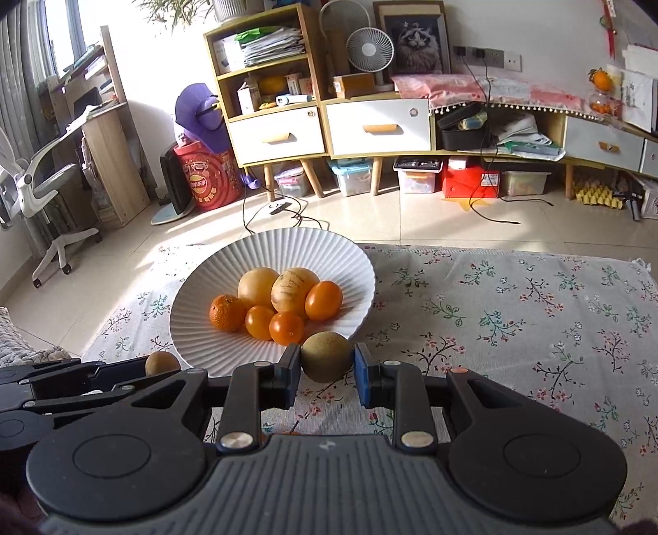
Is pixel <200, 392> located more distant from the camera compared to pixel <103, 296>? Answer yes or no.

no

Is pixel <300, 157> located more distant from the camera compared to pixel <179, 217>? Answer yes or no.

no

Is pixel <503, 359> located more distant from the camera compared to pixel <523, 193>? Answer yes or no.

no

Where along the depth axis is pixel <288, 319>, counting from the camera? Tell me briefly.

Estimated at 25.1 cm.

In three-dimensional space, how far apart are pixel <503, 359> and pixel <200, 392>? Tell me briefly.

It's about 24.2 cm.

